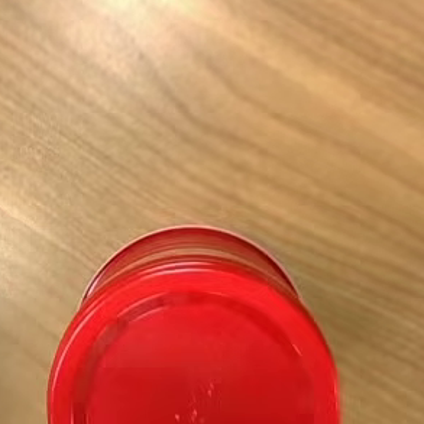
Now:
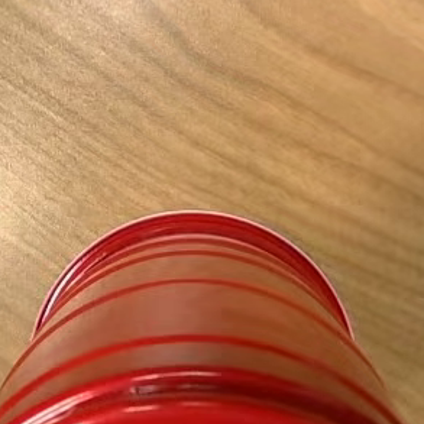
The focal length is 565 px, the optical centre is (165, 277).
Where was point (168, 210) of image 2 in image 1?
[175, 225]
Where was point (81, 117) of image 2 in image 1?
[114, 161]
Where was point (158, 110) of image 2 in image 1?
[168, 156]
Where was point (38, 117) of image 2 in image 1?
[84, 161]
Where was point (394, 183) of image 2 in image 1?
[333, 206]
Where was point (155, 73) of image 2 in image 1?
[166, 131]
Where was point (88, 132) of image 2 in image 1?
[119, 171]
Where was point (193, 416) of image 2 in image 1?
[190, 285]
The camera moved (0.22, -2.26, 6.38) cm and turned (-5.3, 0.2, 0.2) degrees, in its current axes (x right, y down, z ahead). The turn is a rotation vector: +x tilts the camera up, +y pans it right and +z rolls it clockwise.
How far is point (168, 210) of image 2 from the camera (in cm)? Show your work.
In image 1: (175, 225)
Lens distortion: small
With the camera's turn undone = (175, 225) rotated by (5.3, -0.2, -0.2) degrees = (173, 172)
Shift in y = 172 - 210 = -38 px
Pixels from centre = 172 - 277 = -105 px
Depth = (focal length × move down - pixels from centre × move ahead) / shift = (565 × (-2.26) - (-105) × 6.38) / (-38) = (-1276.9 - (-669.9)) / (-38) = -607 / (-38) = 16.0 cm
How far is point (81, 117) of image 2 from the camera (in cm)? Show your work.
In image 1: (114, 161)
Lens distortion: small
With the camera's turn undone = (114, 161) rotated by (5.3, -0.2, -0.2) degrees = (110, 105)
Shift in x = 110 - 81 = 29 px
Pixels from centre = 110 - 165 = -55 px
Depth = (focal length × move right - pixels from centre × move ahead) / shift = (565 × 0.22 - (-55) × 6.38) / 29 = (124.3 - (-350.9)) / 29 = 475.2 / 29 = 16.4 cm
